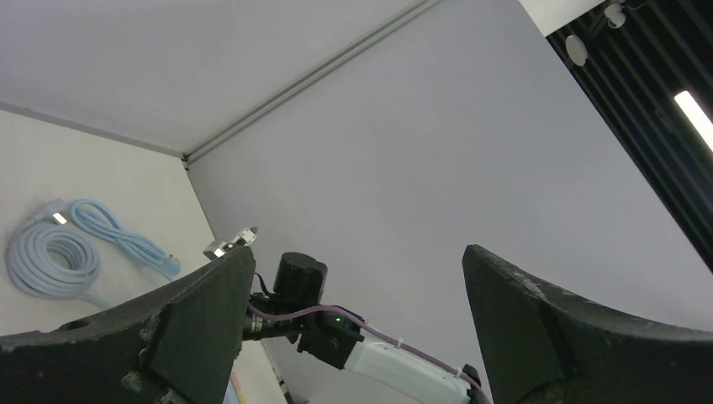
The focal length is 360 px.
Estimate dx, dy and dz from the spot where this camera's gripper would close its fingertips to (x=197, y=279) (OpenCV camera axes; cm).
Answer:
(-4.4, 0.3, -4.9)

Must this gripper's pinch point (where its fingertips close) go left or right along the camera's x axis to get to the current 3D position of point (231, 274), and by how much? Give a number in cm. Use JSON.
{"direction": "left", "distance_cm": 4.2}

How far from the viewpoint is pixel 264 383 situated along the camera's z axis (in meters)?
0.80

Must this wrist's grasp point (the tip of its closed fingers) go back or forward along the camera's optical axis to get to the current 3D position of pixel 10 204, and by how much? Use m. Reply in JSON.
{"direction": "forward", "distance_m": 0.356}

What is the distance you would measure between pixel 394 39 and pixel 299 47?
0.24 meters

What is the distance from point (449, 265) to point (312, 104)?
53.4 cm

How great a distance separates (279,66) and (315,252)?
46.0cm

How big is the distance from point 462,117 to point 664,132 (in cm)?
159.9

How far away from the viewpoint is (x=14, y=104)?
591mm

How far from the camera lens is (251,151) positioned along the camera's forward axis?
0.98m

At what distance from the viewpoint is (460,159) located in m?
0.86

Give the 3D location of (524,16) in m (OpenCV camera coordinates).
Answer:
(0.381, -0.439, 0.848)

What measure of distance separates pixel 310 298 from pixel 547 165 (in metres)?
0.62

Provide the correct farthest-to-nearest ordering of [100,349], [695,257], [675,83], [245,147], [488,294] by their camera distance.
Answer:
[675,83], [245,147], [695,257], [488,294], [100,349]

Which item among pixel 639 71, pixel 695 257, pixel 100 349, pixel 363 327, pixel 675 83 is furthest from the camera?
pixel 639 71

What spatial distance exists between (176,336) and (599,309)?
0.10m

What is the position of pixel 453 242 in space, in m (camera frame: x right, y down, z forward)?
(0.215, 0.093, 0.858)

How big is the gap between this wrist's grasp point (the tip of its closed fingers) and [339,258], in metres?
0.78

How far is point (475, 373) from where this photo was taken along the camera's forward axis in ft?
1.83

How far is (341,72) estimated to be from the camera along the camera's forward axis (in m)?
0.94

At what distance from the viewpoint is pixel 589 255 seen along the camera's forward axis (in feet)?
2.60

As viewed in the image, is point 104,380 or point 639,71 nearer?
point 104,380

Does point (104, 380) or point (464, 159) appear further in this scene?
point (464, 159)

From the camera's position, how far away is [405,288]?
0.88 m

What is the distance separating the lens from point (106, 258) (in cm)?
59.6

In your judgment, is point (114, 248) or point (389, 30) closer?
point (114, 248)

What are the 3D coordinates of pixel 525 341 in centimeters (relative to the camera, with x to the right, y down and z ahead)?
(4.1, 3.4, 9.0)
